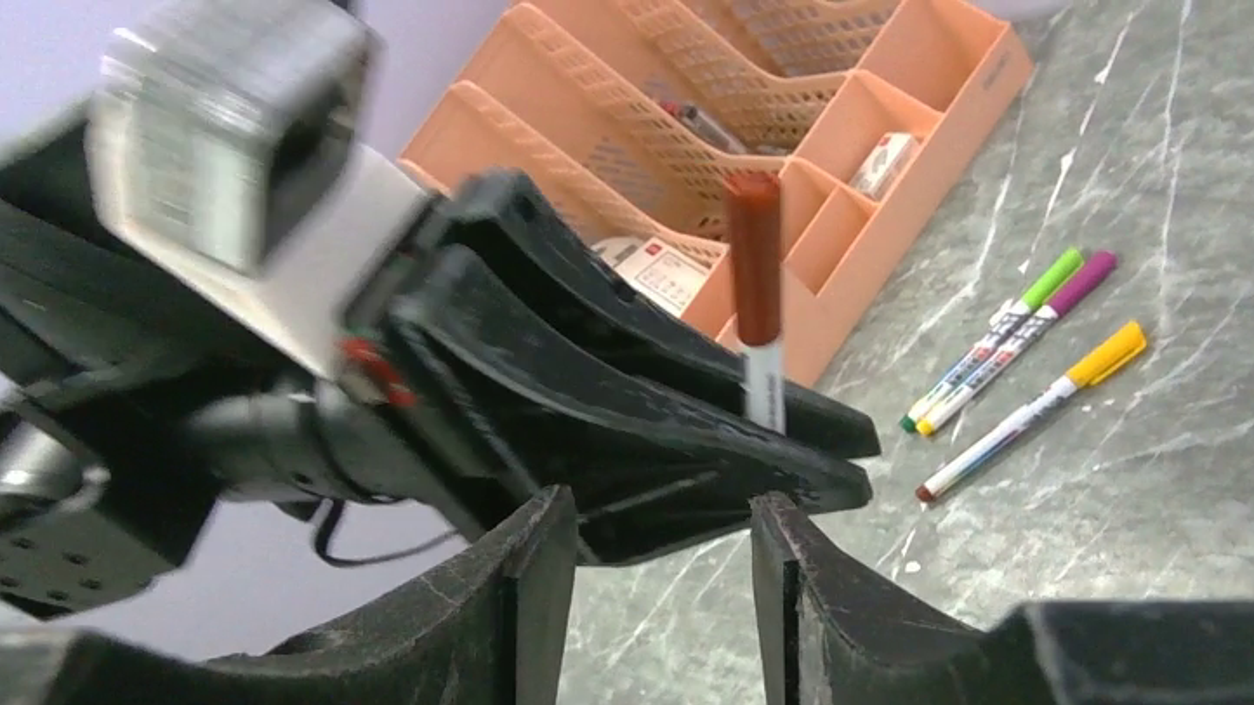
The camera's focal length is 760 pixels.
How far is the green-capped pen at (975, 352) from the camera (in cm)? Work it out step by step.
Actual span ≈ 14.1 cm
Edge pixels: (901, 427), (1078, 250)
Span in pixels = √((1078 − 901)² + (427 − 250)²) = 250 px
Distance = focal length × actual span / span in pixels = 760 × 14.1 / 250 = 42.9 cm
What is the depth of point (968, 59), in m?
0.576
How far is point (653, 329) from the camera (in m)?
0.197
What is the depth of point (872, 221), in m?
0.526
